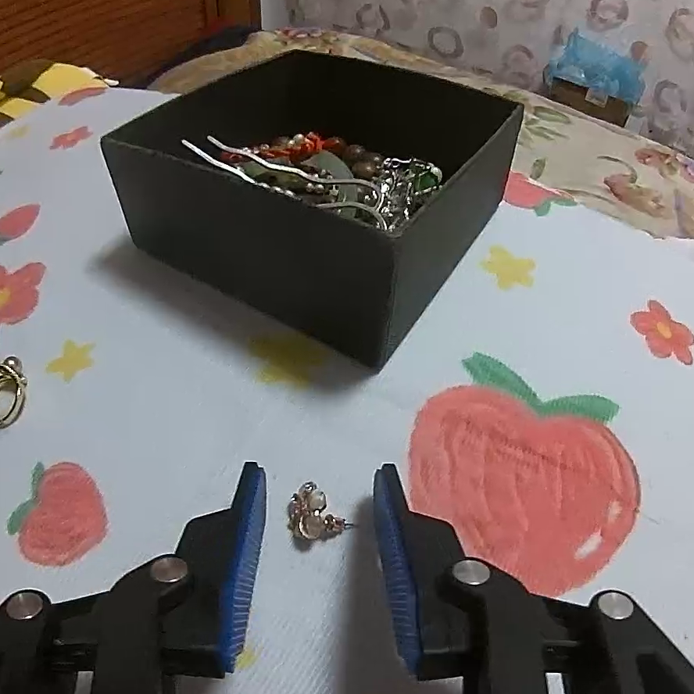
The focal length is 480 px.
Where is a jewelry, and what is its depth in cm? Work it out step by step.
Location: (306, 505)
Opposite edges: (293, 495), (329, 536)
Span in the image = sqrt((329 - 293)^2 + (536 - 495)^2) = 55 px
Actual span: about 1.5 cm
Depth = focal length * actual span / span in the image = 480 * 1.5 / 55 = 13.1 cm
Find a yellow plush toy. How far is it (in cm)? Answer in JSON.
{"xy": [33, 82], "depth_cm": 53.7}
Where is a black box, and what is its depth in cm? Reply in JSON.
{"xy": [332, 276], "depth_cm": 13.9}
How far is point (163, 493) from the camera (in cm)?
13.4
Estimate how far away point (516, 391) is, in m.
0.154
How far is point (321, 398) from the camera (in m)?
0.154
